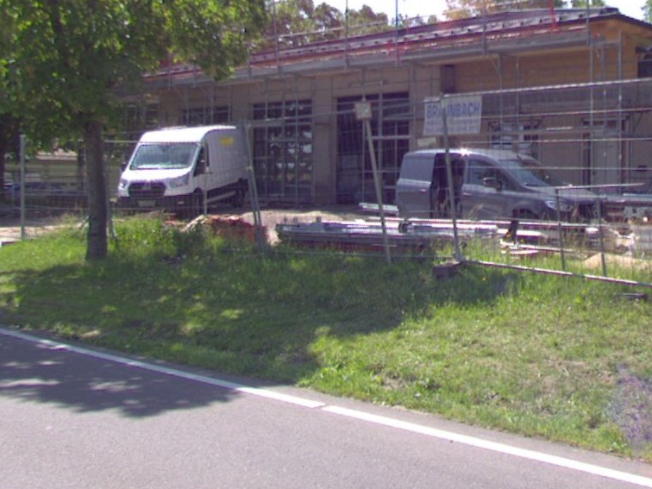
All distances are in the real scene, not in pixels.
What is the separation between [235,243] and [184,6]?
14.2 ft

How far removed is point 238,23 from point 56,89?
346 centimetres

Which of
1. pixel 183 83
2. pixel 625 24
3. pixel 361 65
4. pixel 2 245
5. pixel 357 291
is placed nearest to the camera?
pixel 357 291

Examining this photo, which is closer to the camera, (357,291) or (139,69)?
(357,291)

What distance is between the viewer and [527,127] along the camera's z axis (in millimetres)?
23705

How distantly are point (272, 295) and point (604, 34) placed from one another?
14.0 metres

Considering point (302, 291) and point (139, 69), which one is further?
point (139, 69)

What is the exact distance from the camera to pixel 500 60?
21.3m

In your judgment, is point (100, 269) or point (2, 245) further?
point (2, 245)

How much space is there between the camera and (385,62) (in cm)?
2336

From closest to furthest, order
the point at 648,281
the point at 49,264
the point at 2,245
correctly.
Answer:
the point at 648,281 < the point at 49,264 < the point at 2,245

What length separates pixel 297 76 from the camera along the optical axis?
2672cm

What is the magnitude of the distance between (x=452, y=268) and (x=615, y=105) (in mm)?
12256

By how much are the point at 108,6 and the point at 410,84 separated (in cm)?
1322

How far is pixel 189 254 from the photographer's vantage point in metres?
13.3

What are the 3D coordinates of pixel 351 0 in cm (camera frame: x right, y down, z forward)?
(74, -682, 2433)

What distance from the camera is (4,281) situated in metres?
13.4

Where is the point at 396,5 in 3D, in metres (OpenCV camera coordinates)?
(1.91, -6.32, 22.93)

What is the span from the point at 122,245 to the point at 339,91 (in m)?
14.0

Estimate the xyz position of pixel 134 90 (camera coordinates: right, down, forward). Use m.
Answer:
(-2.74, -2.19, 12.80)

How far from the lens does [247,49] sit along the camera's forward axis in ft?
47.6

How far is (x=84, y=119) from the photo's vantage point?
42.6 feet

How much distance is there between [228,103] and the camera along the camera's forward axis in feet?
108
